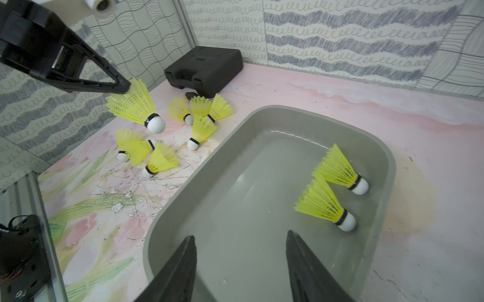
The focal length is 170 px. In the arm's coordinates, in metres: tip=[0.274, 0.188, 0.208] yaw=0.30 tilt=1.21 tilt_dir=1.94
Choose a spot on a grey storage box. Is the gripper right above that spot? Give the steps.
Grey storage box: pixel (162, 217)
Where the gripper would land: (267, 285)
Error right in the picture ~ -0.152 m
Error up in the picture ~ 0.076 m
Picture right, in the arm's axes = (cos(yaw), sin(yaw)) = (cos(0.30), sin(0.30)) = (0.955, 0.296)
Picture up, in the arm's axes = (-sin(yaw), cos(yaw)) = (-0.296, 0.955)
Move = error right * picture right + error up * picture up = -0.152 * (0.955, 0.296) + 0.076 * (-0.296, 0.955) = (-0.168, 0.028) m
Target = tip + move = (0.274, 0.188) + (-0.168, 0.028) = (0.106, 0.216) m
Distance to move = sqrt((-0.168)**2 + 0.028**2) = 0.170 m
Lined up (within 0.02 m)? 0.170 >= 0.02, so no
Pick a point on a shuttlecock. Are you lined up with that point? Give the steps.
Shuttlecock: pixel (135, 104)
Where the gripper would land: (267, 285)
Error right in the picture ~ -0.160 m
Error up in the picture ~ 0.184 m
Picture right, in the arm's axes = (cos(yaw), sin(yaw)) = (cos(0.30), sin(0.30)) = (0.955, 0.296)
Picture up, in the arm's axes = (-sin(yaw), cos(yaw)) = (-0.296, 0.955)
Move = error right * picture right + error up * picture up = -0.160 * (0.955, 0.296) + 0.184 * (-0.296, 0.955) = (-0.207, 0.128) m
Target = tip + move = (0.274, 0.188) + (-0.207, 0.128) = (0.067, 0.316) m
Distance to move = sqrt((-0.207)**2 + 0.128**2) = 0.243 m
Lined up (within 0.02 m)? 0.243 >= 0.02, so no
